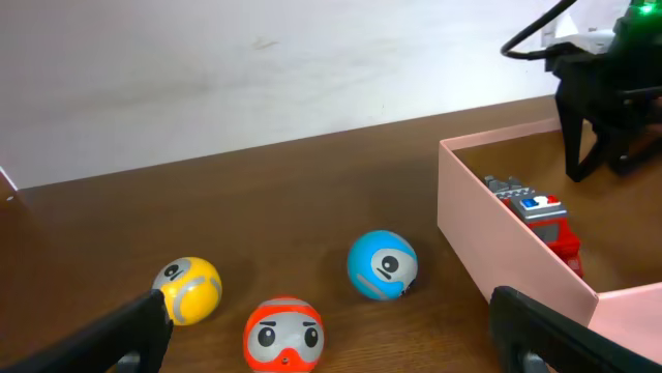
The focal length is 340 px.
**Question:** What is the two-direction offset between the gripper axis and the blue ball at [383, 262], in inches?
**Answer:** right: 1.6in / down: 3.8in

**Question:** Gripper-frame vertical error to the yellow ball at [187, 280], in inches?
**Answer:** down: 4.7in

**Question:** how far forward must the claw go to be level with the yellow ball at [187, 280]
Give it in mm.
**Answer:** 144mm

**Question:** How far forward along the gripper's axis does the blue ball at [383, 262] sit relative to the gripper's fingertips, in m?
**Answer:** 0.141m

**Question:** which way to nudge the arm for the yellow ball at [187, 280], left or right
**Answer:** left

